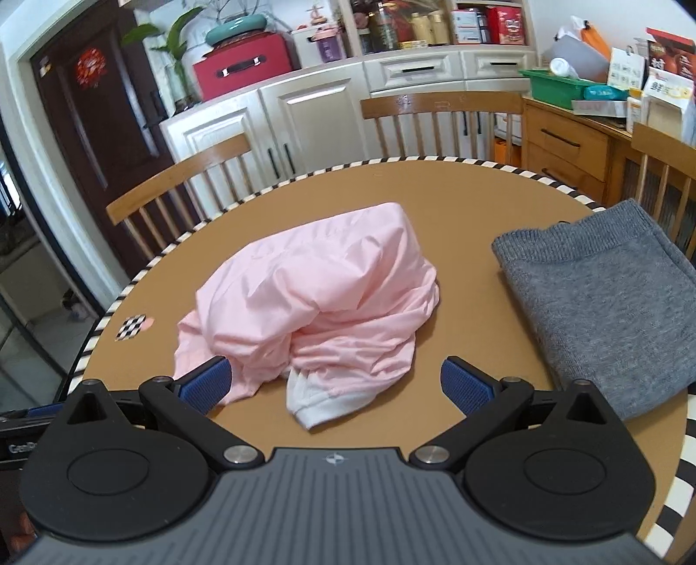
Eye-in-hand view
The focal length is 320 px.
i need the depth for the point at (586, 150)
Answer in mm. ~636 millimeters
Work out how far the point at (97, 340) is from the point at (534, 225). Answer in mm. ~677 millimeters
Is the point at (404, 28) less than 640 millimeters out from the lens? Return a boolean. False
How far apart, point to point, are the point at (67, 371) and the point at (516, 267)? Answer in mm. ~2470 millimeters
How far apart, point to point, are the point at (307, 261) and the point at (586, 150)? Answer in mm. ~858 millimeters
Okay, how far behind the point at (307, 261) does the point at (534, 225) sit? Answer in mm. ~92 millimeters
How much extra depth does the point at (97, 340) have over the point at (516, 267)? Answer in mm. ~149 millimeters
